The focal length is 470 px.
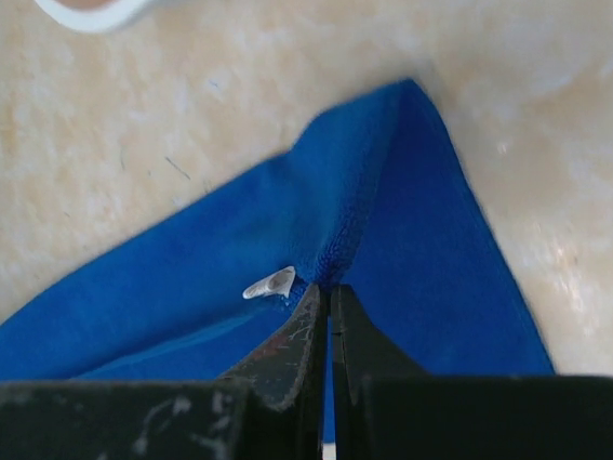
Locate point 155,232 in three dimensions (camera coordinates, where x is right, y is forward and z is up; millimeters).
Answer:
(-105, 337, -1)

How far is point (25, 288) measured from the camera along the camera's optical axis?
19.46 inches

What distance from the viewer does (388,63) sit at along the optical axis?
8.29 inches

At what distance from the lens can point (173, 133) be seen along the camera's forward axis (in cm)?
30.5

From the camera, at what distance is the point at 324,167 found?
23.7cm

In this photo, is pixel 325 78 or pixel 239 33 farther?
pixel 239 33

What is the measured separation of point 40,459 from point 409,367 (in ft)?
0.199

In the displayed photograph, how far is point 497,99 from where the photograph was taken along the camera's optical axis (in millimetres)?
189

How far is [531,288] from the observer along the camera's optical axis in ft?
0.672

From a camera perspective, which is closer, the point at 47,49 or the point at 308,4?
the point at 308,4

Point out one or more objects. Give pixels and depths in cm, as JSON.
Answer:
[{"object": "small white tag", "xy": [270, 283], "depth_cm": 28.1}]

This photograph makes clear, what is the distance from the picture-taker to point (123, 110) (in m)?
0.325

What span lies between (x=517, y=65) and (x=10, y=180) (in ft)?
1.444

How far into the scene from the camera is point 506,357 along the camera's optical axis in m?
0.221

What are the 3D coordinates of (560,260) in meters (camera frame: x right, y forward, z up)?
(0.110, 0.194, -0.013)

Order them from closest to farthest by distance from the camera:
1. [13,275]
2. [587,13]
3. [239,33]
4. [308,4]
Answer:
[587,13] → [308,4] → [239,33] → [13,275]

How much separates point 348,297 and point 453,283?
0.383 feet
